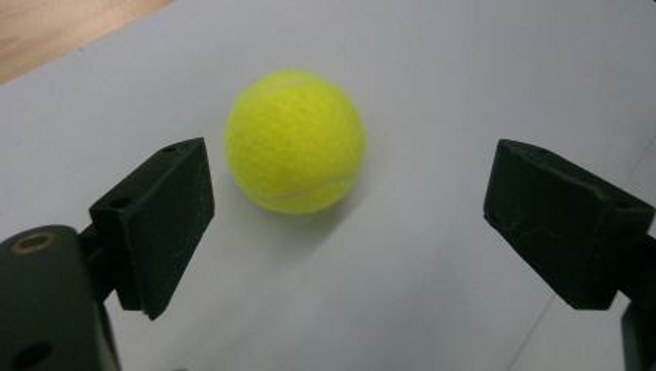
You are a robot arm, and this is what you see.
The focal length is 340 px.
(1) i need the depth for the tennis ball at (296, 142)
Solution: 13.1cm
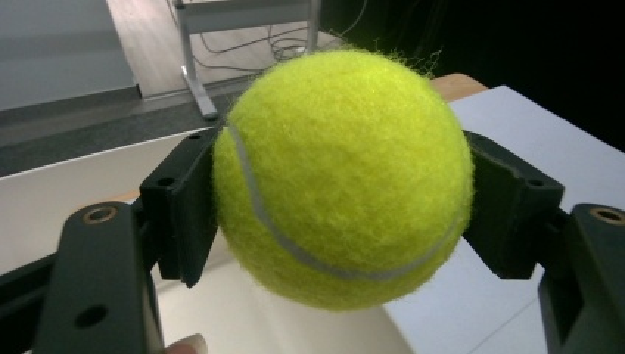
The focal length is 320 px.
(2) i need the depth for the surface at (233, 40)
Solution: 221.5cm
